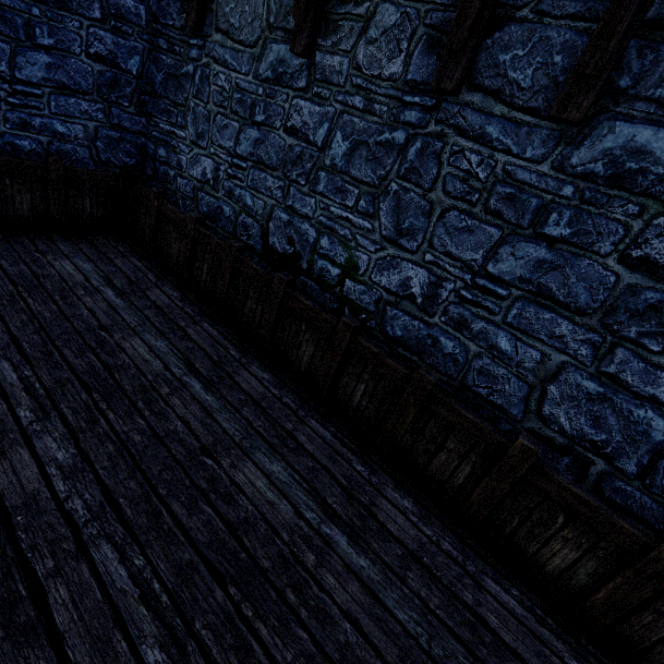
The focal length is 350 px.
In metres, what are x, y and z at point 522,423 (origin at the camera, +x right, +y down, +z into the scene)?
(1.66, 0.80, 3.08)

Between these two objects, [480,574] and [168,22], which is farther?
[168,22]

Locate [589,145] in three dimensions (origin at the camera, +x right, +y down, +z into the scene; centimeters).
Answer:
(181, -131, 246)

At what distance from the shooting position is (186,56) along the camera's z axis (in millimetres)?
4758

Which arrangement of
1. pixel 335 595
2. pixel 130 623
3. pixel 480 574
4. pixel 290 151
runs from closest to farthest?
pixel 130 623
pixel 335 595
pixel 480 574
pixel 290 151

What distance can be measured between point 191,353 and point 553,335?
3.58m

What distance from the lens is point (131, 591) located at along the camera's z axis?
202 cm

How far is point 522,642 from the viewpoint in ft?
8.34

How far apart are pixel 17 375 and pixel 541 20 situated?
4.95 metres

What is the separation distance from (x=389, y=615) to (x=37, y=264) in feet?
17.8

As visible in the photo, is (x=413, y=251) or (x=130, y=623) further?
(x=413, y=251)

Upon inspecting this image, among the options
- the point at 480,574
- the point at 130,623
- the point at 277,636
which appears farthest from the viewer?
the point at 480,574

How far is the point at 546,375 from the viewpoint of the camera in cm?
290

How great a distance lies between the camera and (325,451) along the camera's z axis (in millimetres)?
3418

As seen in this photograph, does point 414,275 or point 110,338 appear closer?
point 414,275

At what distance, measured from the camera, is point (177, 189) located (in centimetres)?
549

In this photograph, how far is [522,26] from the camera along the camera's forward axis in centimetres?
254

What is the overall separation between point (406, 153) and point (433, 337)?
1.75 m

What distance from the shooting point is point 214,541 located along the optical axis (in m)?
2.40

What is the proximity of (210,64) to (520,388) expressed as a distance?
17.5ft

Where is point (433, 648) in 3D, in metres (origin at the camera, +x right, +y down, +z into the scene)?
(0.66, 2.06, 2.32)

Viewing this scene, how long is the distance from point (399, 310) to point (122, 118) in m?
5.15

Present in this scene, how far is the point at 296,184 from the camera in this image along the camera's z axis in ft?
13.3
